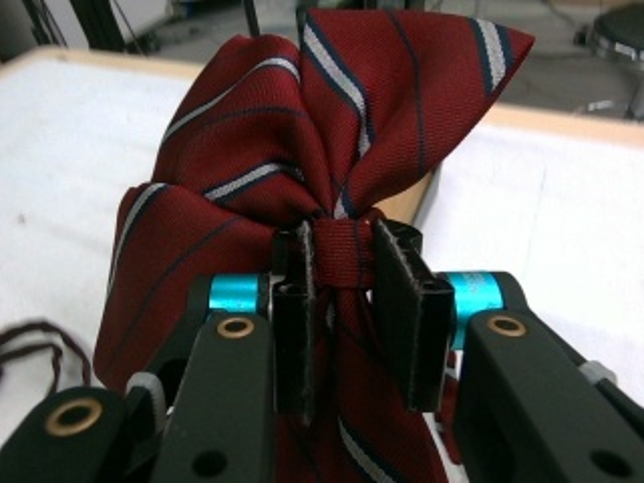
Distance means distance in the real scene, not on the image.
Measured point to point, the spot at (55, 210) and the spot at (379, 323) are 13.5 in apart.
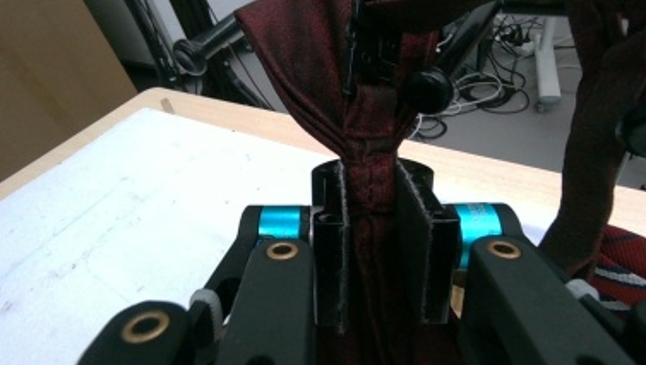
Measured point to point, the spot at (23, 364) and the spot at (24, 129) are 67.2 in apart.
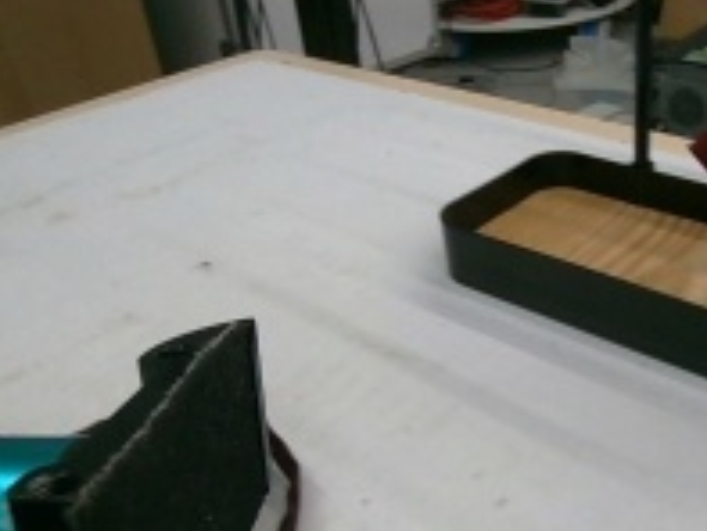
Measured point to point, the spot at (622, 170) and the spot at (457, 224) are 3.6 in apart.
